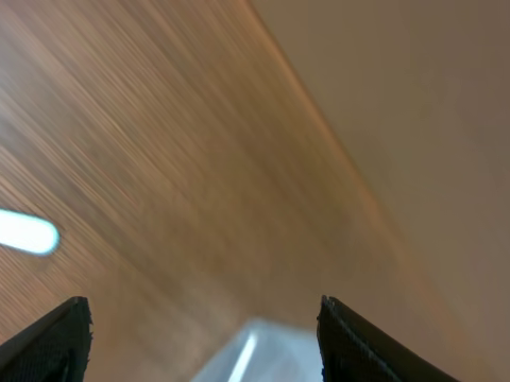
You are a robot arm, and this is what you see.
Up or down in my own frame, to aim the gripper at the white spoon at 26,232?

down

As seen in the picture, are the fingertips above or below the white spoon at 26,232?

below

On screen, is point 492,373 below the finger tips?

yes

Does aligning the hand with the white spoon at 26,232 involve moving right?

no

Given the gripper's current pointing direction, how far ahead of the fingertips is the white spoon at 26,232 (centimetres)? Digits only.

12.1

